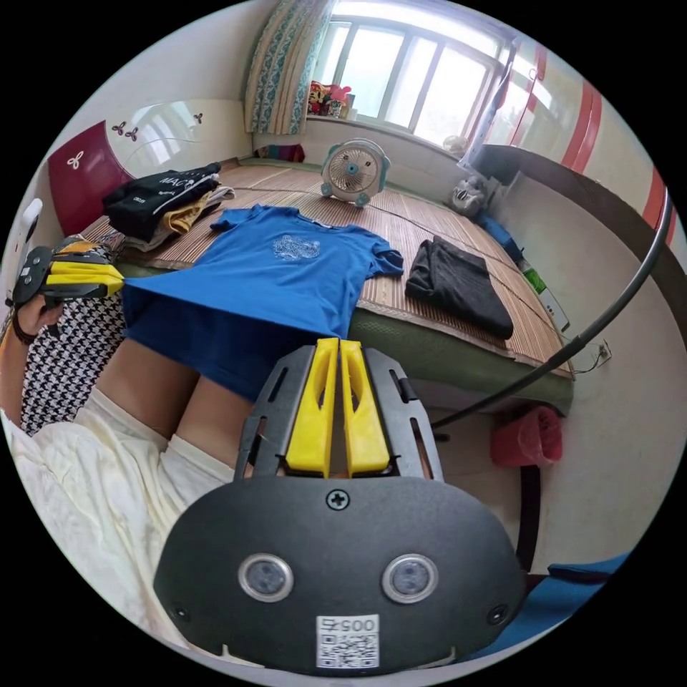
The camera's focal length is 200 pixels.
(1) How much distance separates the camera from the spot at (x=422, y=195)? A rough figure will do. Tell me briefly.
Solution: Looks like 149 cm.
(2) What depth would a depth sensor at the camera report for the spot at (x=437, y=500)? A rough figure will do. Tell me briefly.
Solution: 4 cm from the camera.
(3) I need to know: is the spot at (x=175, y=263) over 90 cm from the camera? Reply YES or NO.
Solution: NO
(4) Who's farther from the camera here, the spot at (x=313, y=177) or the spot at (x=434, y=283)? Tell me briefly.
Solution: The spot at (x=313, y=177) is the more distant one.
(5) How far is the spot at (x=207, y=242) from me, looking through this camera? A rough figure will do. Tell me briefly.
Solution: The spot at (x=207, y=242) sits about 50 cm away.
